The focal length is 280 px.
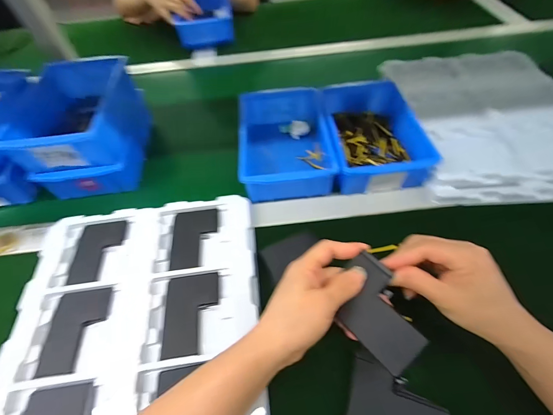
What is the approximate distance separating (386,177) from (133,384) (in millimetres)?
391

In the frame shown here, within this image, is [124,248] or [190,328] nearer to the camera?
[190,328]

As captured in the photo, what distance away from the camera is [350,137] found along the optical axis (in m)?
0.483

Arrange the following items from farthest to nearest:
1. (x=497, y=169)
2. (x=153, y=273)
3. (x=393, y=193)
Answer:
1. (x=497, y=169)
2. (x=393, y=193)
3. (x=153, y=273)

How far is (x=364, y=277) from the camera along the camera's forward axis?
261mm

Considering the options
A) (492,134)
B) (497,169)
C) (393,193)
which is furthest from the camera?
(492,134)

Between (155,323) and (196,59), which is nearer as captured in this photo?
(155,323)

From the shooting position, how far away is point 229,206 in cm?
40.6

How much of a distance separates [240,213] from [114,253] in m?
0.178

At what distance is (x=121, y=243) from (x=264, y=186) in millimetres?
216

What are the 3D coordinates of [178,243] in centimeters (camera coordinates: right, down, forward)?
(-13.3, 4.9, 38.3)

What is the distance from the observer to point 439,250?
24.8 centimetres

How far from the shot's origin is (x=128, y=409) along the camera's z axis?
0.899 ft

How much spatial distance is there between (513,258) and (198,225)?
1.502ft

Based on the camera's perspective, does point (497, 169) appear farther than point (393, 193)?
Yes

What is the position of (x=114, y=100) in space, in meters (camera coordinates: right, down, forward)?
(-0.238, -0.157, 0.414)

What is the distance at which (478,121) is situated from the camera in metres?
0.506

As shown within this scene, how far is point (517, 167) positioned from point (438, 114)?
159 millimetres

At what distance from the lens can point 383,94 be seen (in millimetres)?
499

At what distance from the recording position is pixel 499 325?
0.231 m

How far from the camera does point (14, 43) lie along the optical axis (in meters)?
0.779

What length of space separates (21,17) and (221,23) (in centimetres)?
40.3

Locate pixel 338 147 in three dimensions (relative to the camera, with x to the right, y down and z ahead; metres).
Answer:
(0.090, -0.087, 0.408)
